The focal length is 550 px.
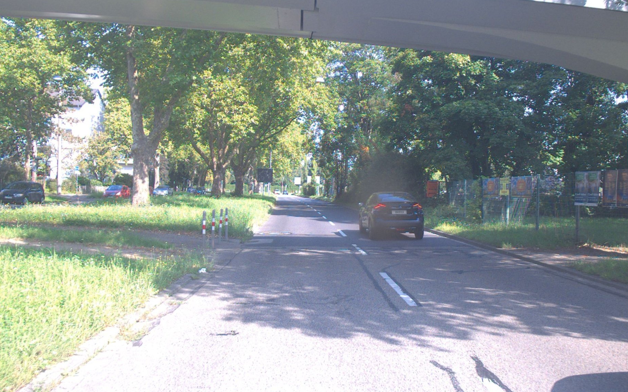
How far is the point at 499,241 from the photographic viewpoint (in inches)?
579

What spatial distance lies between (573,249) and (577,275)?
402 cm

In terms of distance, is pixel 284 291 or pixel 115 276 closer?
pixel 115 276

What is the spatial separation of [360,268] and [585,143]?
22530 mm

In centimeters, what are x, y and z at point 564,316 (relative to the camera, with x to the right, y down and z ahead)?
(310, 142, 681)

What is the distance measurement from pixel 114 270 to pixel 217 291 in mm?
1519

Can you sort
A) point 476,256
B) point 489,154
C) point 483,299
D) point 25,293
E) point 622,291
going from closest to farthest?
point 25,293, point 483,299, point 622,291, point 476,256, point 489,154

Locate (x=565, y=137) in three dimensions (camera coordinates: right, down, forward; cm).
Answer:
(1279, -285, 2787)

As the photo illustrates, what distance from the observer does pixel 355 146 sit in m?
45.6

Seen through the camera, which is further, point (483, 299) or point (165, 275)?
point (165, 275)

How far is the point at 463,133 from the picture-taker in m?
28.2

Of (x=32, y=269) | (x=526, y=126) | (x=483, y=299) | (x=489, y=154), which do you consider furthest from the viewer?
(x=489, y=154)

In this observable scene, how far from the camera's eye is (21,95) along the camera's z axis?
39178mm

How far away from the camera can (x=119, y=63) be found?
2658cm

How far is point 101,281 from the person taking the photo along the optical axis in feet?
24.1

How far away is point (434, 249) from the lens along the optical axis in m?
14.7

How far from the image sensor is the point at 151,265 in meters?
9.08

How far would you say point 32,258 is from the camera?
27.3 ft

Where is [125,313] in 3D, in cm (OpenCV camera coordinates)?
(-218, 129, 640)

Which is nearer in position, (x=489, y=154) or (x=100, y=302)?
(x=100, y=302)

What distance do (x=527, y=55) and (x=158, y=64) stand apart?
77.7 ft

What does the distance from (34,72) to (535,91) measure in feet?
108

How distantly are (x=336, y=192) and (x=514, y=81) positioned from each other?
141 feet
